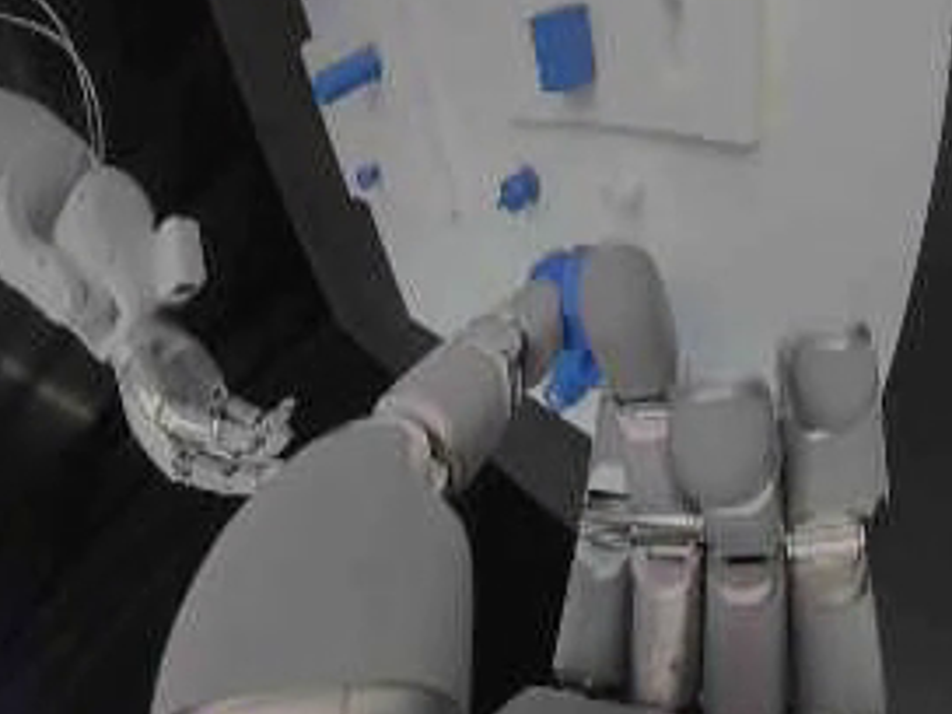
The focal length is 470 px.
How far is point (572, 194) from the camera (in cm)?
19.8
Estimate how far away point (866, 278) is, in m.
0.122
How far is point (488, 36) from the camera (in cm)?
17.3
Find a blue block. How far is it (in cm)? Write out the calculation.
Location: (561, 36)
Opposite edges: (557, 7), (572, 89)
Apparent span = √((572 − 557)² + (89 − 7)²) = 83 px
Actual span ≈ 2.2 cm
Distance = focal length × actual span / apparent span = 470 × 2.2 / 83 = 12.5 cm
